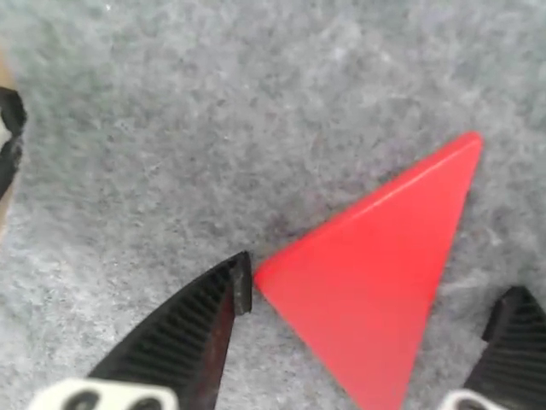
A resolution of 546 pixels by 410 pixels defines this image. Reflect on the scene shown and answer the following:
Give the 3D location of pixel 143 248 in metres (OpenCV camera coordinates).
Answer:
(-0.042, 0.013, 0.119)

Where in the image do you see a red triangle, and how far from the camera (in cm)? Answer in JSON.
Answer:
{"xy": [380, 283], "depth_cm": 10.7}

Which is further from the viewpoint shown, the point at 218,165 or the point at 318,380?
the point at 318,380

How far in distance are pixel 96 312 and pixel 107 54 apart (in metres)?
0.08

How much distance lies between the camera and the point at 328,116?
96mm

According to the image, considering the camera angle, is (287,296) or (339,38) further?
(287,296)

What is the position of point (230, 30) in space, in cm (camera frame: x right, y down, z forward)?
(-1.2, -4.2, 9.2)

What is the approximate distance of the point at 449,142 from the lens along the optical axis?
94mm

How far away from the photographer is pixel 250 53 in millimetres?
93

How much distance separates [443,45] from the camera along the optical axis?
0.09 m

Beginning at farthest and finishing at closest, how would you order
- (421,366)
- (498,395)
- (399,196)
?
(421,366) → (399,196) → (498,395)

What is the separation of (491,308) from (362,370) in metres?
0.04

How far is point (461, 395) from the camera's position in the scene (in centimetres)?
7.2

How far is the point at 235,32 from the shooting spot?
0.09 meters

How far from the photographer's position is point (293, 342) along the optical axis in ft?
0.41

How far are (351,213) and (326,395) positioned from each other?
0.07 metres

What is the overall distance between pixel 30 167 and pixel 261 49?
7.6 centimetres

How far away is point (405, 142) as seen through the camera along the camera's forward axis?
9.6 centimetres
